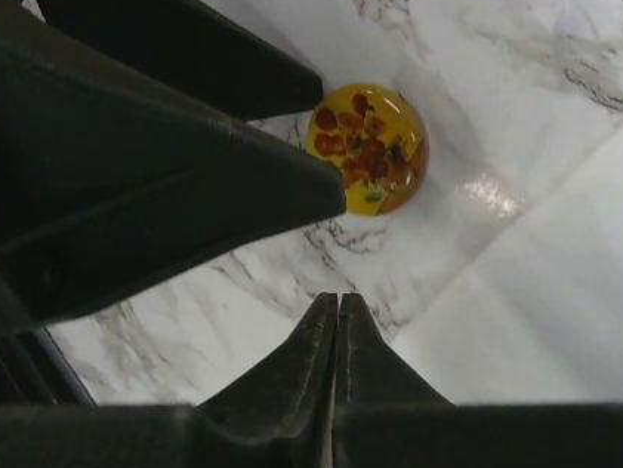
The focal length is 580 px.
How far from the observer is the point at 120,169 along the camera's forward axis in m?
0.130

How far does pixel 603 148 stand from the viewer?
0.147 metres

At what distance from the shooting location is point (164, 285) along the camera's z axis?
0.281 metres

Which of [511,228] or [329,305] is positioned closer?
[329,305]

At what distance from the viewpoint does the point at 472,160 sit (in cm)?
17.3

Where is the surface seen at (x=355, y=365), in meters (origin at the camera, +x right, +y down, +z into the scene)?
(0.007, 0.021, 0.095)

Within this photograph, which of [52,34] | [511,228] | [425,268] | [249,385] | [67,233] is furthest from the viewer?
[425,268]

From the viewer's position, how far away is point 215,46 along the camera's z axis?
0.609 ft

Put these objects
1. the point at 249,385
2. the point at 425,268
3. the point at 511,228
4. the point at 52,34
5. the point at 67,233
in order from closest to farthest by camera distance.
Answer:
the point at 249,385 < the point at 52,34 < the point at 67,233 < the point at 511,228 < the point at 425,268

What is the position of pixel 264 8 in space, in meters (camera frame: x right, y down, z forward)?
(-0.017, -0.082, 0.213)

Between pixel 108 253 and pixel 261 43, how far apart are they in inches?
3.37

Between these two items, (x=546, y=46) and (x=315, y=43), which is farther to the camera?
(x=315, y=43)

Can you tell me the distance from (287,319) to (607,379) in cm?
12.1

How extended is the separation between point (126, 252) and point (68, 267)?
14 millimetres

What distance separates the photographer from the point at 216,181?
0.448 feet

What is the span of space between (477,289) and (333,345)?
8.5 cm

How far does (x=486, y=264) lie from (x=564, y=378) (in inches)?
1.59

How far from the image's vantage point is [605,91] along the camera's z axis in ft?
0.478

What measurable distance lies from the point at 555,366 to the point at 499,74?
8.7cm

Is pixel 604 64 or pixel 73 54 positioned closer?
pixel 73 54

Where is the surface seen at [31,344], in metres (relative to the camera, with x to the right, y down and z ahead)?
(-0.169, 0.067, 0.367)

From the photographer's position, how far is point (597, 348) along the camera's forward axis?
157 millimetres

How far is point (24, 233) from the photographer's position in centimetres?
13.0
